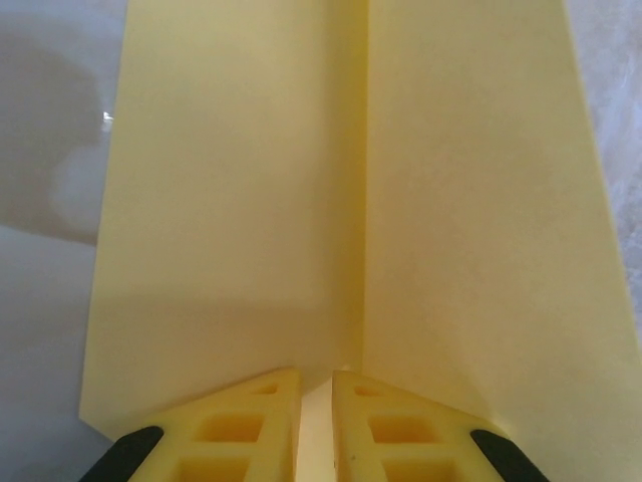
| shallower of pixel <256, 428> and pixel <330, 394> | Pixel <256, 428>. |
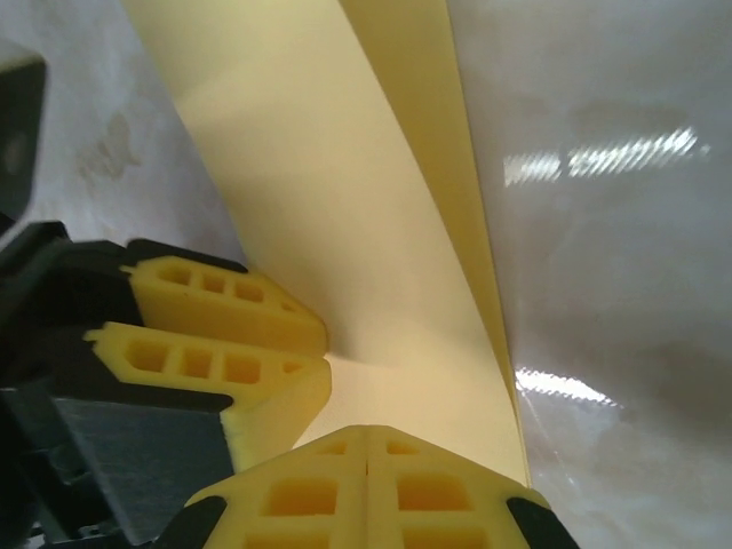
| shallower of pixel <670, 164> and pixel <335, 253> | Pixel <670, 164>. |
